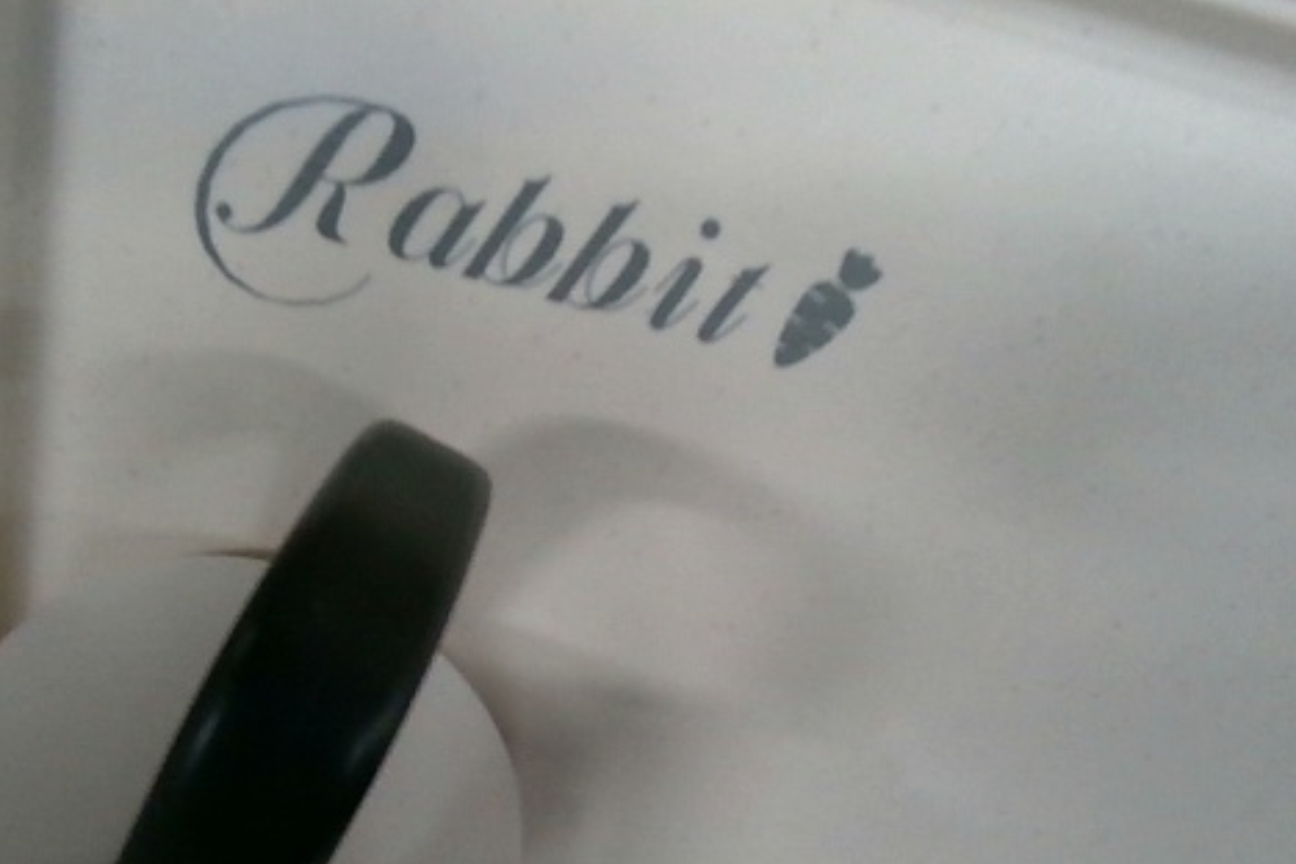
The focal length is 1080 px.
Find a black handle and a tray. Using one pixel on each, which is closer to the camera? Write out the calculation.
Black handle: at (294, 718), depth ≈ 8.5 cm
Tray: at (904, 292), depth ≈ 13.4 cm
Depths: 8.5 < 13.4
Closer to the camera: black handle
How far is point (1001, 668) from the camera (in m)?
0.16
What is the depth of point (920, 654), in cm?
15.6
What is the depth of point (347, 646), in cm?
8.7
